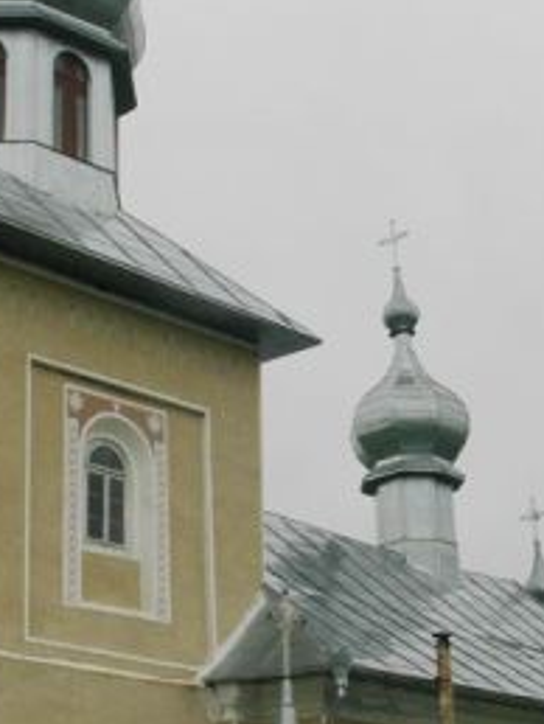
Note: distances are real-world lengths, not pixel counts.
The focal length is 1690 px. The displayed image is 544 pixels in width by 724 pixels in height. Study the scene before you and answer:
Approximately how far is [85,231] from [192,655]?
4139mm

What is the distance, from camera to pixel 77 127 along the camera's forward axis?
17987mm

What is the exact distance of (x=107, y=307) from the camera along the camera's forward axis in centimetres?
1605

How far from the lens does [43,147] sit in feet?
57.0

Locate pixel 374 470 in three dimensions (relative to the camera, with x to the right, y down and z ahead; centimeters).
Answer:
(160, 169, 2634)

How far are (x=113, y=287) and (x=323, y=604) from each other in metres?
4.55

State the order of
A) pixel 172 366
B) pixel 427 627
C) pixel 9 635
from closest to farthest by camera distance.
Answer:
pixel 9 635 → pixel 172 366 → pixel 427 627

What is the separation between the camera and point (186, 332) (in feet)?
55.2

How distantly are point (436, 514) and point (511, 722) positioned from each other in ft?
23.3

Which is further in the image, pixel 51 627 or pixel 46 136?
pixel 46 136

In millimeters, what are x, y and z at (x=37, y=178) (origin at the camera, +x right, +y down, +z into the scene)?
(-2376, -1859, 17163)

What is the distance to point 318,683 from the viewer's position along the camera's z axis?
14938mm

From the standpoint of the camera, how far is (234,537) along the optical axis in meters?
16.4

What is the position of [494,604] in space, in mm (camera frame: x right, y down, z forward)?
(3140, 3418, 23672)

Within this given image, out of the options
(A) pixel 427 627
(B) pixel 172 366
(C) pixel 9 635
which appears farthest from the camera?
(A) pixel 427 627

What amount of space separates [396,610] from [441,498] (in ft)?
20.0

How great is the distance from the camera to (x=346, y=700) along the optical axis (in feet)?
51.1

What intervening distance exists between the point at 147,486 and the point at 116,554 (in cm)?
83

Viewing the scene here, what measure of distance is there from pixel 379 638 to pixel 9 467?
5084 millimetres

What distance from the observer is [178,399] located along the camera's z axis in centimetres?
1645

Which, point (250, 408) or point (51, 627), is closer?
point (51, 627)

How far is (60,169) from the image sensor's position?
17.4 meters
